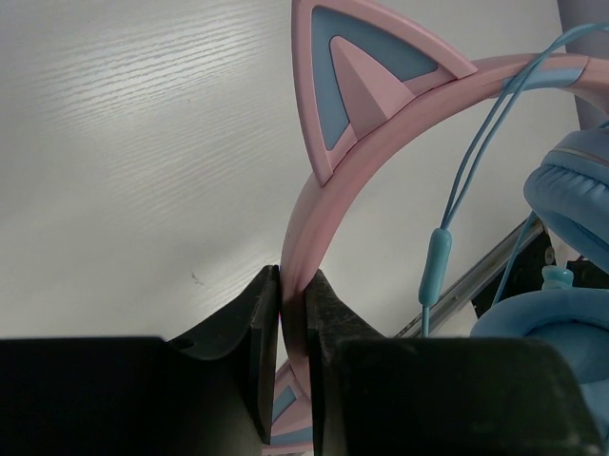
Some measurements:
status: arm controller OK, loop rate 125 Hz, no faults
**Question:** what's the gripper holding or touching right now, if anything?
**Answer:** The gripper's dark fingers are at the pink band of a cat-ear headset.

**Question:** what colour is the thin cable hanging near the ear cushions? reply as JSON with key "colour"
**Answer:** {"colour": "blue"}

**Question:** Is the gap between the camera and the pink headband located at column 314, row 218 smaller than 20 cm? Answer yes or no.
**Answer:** Yes

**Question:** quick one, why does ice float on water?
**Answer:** Ice floats because water expands as it freezes, making ice less dense than liquid water.

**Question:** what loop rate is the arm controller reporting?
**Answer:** The arm controller is reporting a loop rate of 125 Hz.

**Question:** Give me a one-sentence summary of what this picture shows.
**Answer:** A wrist camera view shows dark gripper fingers at a pink headset band with cat ears and blue ear cushions, above a plain pale surface.

